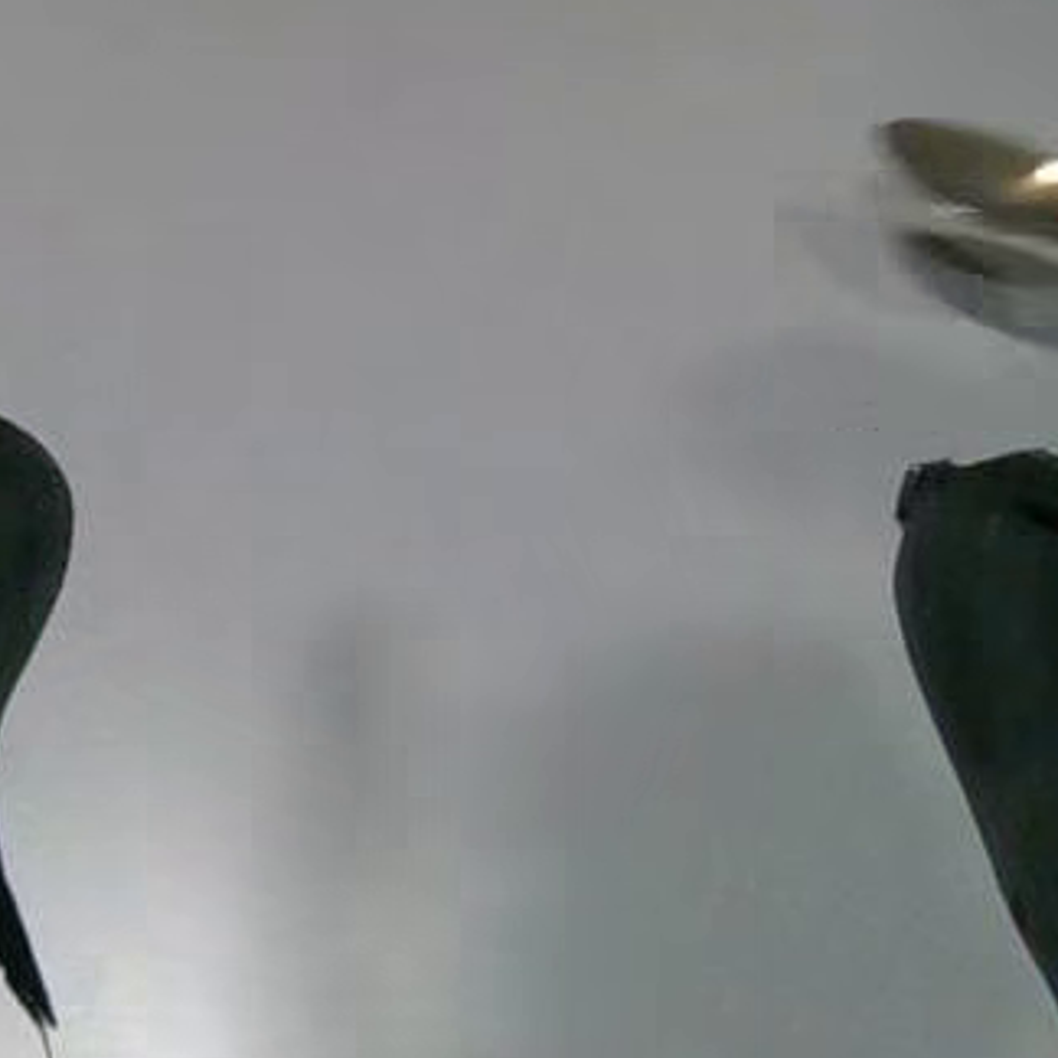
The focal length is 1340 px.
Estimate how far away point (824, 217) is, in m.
0.333
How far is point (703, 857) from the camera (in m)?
0.186
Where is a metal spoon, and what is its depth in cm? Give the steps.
Position in the image: (1026, 191)
Edges: (1030, 233), (1052, 154)
Span in the image = √((1052 − 1030)² + (233 − 154)²) = 82 px
Real span ≈ 2.0 cm
Depth = focal length × real span / span in the image = 1340 × 2.0 / 82 = 32.7 cm
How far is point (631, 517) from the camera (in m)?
0.247
